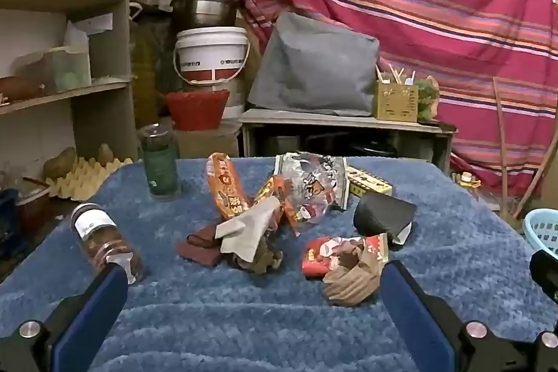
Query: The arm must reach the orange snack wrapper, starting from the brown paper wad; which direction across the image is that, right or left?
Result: Left
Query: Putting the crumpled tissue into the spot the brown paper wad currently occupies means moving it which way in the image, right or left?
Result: Right
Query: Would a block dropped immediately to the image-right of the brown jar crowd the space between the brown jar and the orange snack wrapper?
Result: Yes
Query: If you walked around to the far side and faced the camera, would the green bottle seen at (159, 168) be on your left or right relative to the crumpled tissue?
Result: Right
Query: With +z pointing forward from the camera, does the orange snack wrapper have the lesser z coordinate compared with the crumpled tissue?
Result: No
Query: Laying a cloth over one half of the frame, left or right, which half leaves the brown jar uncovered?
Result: Right
